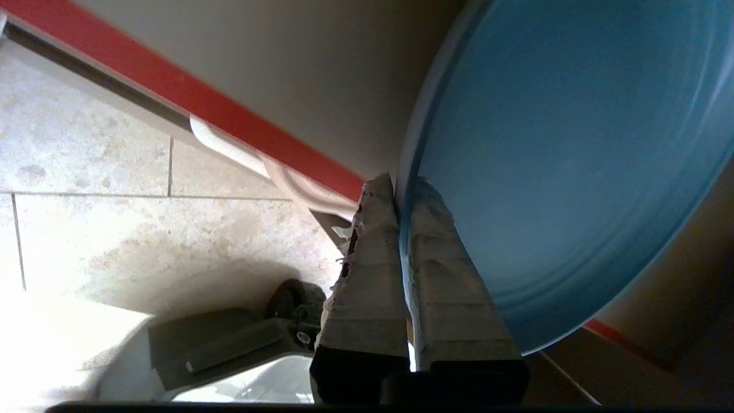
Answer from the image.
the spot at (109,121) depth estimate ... 0.493 metres
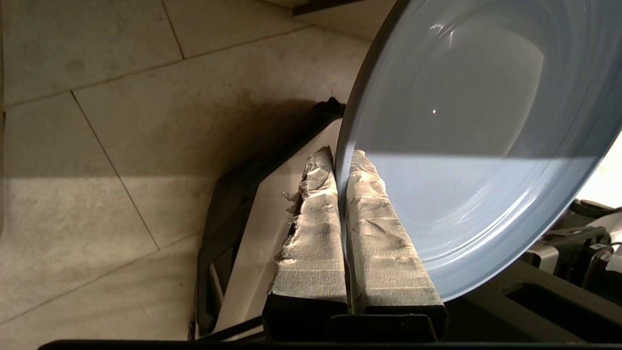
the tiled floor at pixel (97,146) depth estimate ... 0.528 metres
